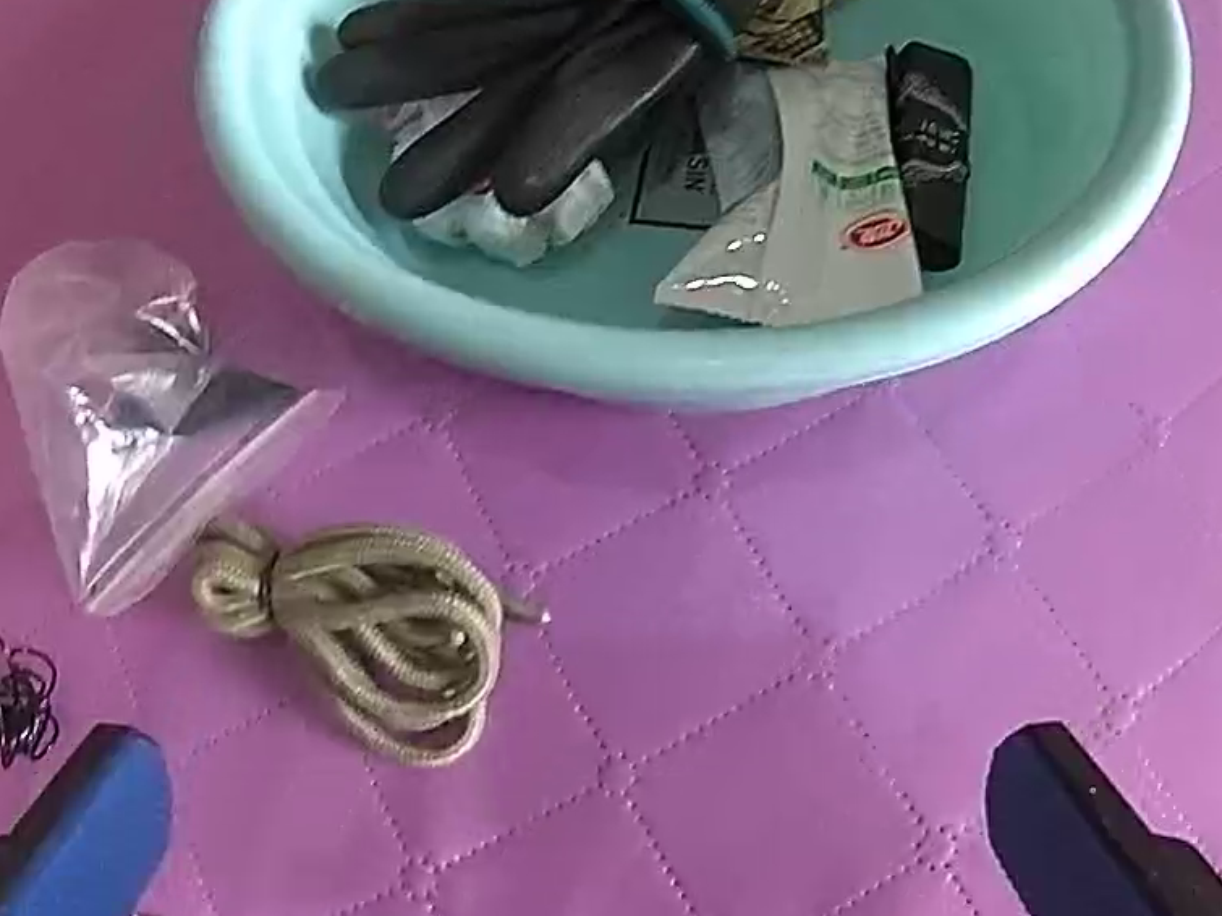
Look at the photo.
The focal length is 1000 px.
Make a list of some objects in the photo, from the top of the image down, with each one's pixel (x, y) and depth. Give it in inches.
1. white plastic packet: [476, 220]; 11.4 in
2. white plastic packet: [829, 237]; 10.5 in
3. coiled beige rope: [402, 631]; 9.6 in

